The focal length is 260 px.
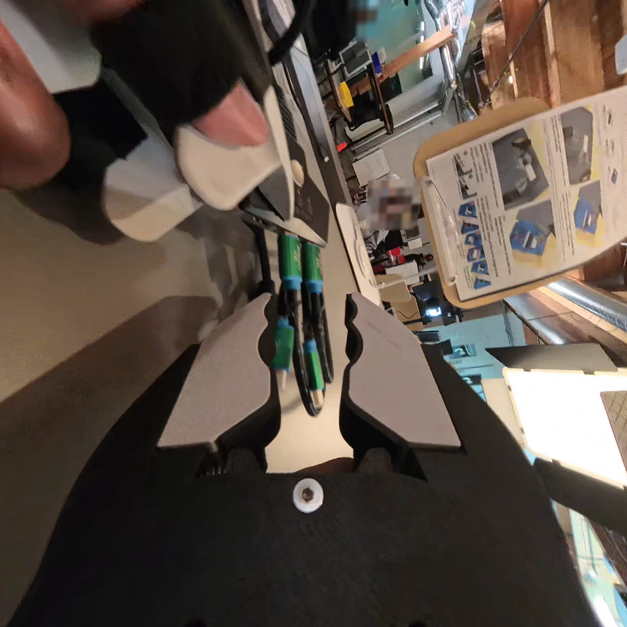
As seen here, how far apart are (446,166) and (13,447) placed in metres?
0.617

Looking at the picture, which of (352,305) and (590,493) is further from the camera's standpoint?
(590,493)

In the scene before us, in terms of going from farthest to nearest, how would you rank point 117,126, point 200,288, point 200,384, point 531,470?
point 200,288, point 117,126, point 200,384, point 531,470

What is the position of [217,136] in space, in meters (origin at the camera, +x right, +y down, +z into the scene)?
(-0.031, -0.057, 0.084)

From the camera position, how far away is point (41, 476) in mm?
86

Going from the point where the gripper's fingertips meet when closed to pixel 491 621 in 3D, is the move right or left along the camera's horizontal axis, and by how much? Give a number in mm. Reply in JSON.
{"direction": "right", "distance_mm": 26}

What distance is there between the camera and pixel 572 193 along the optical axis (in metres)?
0.486

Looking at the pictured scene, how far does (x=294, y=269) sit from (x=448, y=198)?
18.86 inches

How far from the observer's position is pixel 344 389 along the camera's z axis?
0.076 metres

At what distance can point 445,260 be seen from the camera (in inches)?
20.69

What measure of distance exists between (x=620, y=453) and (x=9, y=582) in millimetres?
643

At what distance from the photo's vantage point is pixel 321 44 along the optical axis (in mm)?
2985

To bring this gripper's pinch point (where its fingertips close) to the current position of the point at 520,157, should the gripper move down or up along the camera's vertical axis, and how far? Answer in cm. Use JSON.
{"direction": "up", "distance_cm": 27.0}

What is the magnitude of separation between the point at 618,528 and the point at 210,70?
2.568 ft

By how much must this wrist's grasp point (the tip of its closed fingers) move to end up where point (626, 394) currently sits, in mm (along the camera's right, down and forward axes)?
(483, 133, 260)

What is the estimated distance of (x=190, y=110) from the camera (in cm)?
7.1

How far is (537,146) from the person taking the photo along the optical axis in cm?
46.2

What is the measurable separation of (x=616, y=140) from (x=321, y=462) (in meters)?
0.785

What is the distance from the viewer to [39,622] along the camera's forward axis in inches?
1.54

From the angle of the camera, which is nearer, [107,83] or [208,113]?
[208,113]

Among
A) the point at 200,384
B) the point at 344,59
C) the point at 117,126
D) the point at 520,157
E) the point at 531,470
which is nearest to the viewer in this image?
the point at 531,470

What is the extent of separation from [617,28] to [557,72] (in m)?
0.463

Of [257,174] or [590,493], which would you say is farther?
[590,493]

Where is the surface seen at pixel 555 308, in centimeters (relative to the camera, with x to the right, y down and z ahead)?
(354.6, -7.9, 385.2)

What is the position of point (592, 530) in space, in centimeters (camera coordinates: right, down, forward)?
(471.6, 366.7, 444.6)

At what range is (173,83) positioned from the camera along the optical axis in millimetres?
67

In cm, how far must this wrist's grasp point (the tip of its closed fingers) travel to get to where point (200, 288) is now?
7.1
